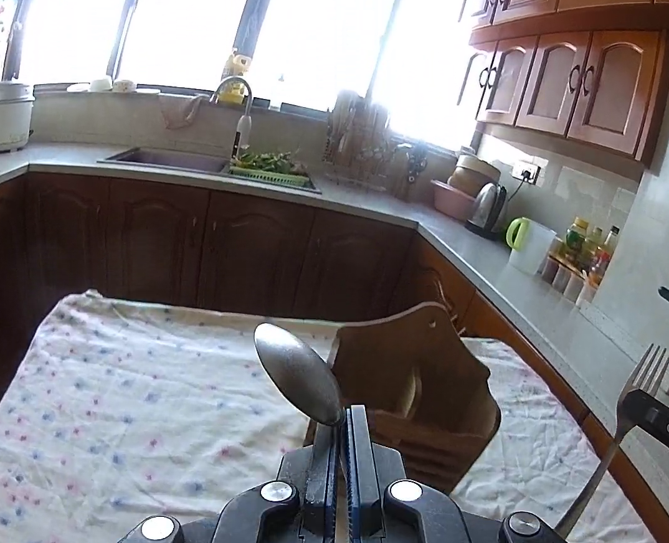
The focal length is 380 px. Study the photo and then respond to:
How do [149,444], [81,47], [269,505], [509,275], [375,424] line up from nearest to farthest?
1. [269,505]
2. [375,424]
3. [149,444]
4. [509,275]
5. [81,47]

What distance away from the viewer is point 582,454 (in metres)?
0.431

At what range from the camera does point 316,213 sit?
4.171ft

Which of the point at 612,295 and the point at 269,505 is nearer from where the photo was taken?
the point at 269,505

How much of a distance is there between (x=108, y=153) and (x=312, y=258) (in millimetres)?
926

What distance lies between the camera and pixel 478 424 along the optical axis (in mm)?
289

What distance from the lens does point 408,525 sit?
0.065 metres

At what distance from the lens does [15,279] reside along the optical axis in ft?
3.431

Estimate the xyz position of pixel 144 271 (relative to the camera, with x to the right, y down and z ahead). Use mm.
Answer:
(-668, -16, 1241)

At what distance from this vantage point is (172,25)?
152.7 centimetres

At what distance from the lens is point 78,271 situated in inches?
46.61

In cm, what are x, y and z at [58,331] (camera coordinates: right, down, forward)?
(-36.0, 6.6, 40.4)

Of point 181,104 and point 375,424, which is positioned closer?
point 375,424

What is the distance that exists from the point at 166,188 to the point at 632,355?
55.85 inches

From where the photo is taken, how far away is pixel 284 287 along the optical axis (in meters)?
1.363

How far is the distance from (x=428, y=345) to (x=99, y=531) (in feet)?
1.045

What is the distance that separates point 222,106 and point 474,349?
1461 mm

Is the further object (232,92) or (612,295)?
(232,92)

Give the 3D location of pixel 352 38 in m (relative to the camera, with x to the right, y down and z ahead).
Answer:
(0.086, -1.195, 1.707)

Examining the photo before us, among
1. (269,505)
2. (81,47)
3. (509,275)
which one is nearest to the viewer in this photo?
(269,505)

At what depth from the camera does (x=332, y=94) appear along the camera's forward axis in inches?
70.52

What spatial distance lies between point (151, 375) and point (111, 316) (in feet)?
0.448

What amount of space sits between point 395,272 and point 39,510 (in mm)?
1305
